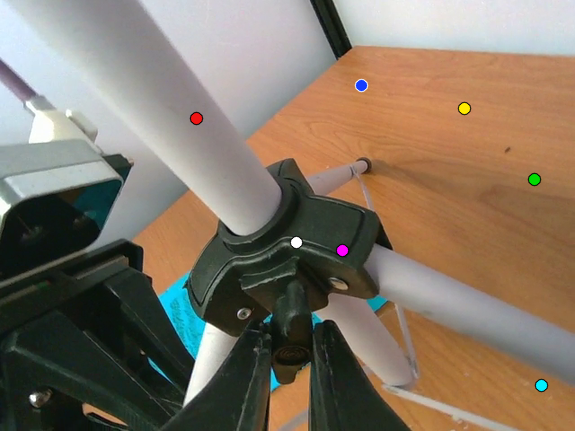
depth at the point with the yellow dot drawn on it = 0.409 m
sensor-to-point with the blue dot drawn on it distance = 0.560 m
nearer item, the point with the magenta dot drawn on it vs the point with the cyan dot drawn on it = the point with the magenta dot drawn on it
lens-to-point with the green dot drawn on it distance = 0.307 m
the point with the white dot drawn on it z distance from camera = 0.098 m
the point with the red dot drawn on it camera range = 0.083 m
